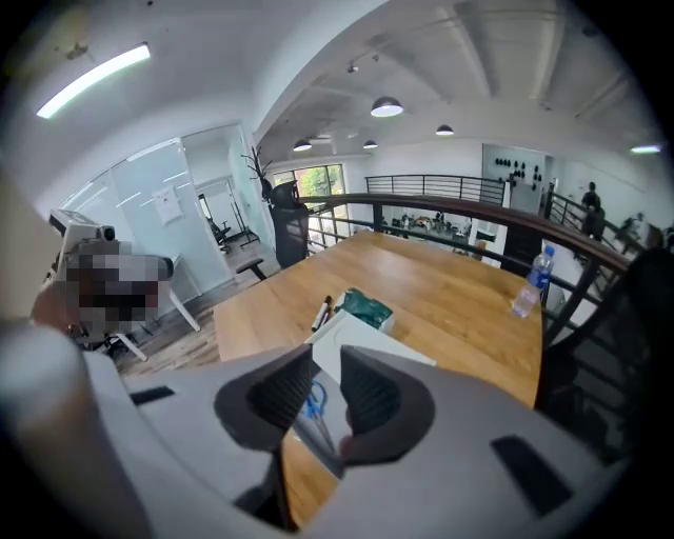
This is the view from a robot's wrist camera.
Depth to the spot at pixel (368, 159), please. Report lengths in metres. About 6.82 m
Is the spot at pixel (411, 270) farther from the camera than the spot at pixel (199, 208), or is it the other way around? The spot at pixel (199, 208)
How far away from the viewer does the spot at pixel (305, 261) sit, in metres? About 0.85 m
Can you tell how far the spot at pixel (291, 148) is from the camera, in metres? About 4.45 m
